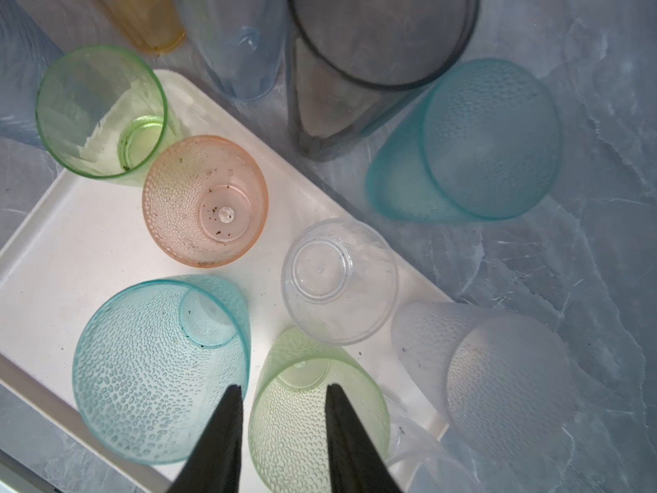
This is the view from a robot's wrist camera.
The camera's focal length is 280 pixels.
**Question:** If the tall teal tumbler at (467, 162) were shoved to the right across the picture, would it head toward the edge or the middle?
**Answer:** the edge

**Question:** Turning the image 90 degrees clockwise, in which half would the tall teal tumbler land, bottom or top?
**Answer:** bottom

